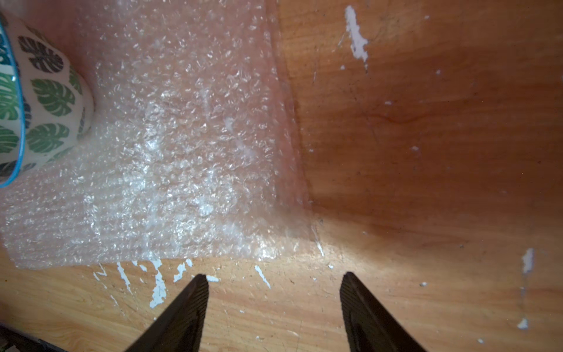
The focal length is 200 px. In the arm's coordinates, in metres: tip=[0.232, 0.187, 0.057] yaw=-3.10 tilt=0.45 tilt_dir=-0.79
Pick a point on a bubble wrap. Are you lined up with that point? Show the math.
Bubble wrap: at (180, 180)
Going straight down, the gripper lands at: (296, 243)
Gap right in the image ≈ -0.090 m
Gap up in the image ≈ 0.037 m
Image right, in the arm's axes = (cos(yaw), sin(yaw)) = (cos(-3.10), sin(-3.10)) = (-0.999, -0.042)
Image up, in the arm's axes = (-sin(yaw), cos(yaw)) = (0.042, -0.999)
Move = gap right × image right + gap up × image up = -0.090 × (-0.999, -0.042) + 0.037 × (0.042, -0.999) = (0.091, -0.033) m
Target = tip + move = (0.232, 0.187) + (0.091, -0.033) = (0.323, 0.154) m
Distance to move = √(0.091² + (-0.033)²) = 0.097 m
Lined up (within 0.02 m)? 0.097 ≥ 0.02, so no
